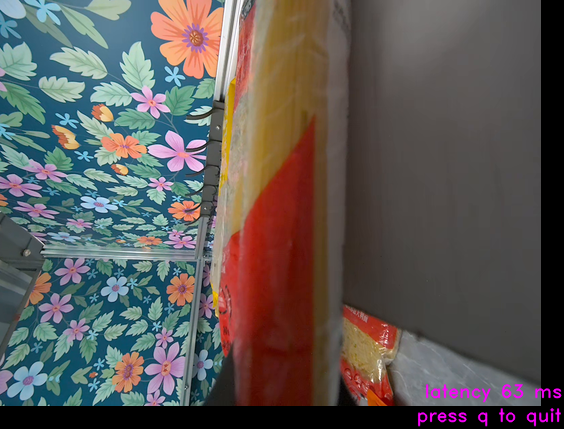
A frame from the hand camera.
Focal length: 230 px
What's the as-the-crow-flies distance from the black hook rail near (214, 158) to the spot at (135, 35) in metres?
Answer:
approximately 0.231 m
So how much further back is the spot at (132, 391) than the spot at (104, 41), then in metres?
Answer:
approximately 0.450 m
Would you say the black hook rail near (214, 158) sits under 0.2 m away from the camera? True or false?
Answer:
false
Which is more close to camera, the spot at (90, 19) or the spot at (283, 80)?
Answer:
the spot at (283, 80)
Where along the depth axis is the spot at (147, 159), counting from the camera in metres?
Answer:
approximately 0.536 m
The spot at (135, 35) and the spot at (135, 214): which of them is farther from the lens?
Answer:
the spot at (135, 214)
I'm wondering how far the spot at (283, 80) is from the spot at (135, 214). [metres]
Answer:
approximately 0.792 m
